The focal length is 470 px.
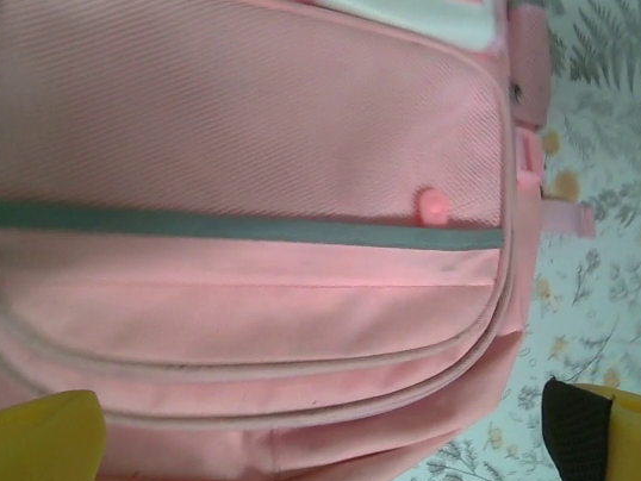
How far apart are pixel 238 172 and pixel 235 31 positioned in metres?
0.06

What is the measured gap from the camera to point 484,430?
323 millimetres

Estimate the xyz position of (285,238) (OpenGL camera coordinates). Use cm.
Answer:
(-1.4, 0.1, -18.9)

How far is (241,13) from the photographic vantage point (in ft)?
0.62

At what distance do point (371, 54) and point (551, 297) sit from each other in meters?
0.25

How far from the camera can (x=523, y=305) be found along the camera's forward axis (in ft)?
0.83

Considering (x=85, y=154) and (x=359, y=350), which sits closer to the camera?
(x=85, y=154)

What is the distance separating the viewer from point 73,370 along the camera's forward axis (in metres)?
0.17

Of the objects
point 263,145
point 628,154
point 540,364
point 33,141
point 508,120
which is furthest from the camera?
point 628,154

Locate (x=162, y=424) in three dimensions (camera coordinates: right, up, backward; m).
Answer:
(-0.063, -0.073, -0.184)

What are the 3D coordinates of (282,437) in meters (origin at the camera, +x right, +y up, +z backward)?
(-0.016, -0.086, -0.202)

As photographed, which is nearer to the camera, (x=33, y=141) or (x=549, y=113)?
(x=33, y=141)

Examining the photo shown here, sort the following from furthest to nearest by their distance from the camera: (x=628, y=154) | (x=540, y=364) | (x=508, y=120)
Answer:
1. (x=628, y=154)
2. (x=540, y=364)
3. (x=508, y=120)

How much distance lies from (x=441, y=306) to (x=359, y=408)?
0.06 m

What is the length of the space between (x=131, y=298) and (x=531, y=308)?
0.29m

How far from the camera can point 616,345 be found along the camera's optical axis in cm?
38.6

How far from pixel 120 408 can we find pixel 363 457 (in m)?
0.11

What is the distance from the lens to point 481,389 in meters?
0.23

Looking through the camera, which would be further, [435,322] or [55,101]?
[435,322]

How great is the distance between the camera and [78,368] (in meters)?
0.17

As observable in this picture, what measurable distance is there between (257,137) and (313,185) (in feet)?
0.10

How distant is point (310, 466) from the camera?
20.2 centimetres

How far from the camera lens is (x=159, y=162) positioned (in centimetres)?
17.7
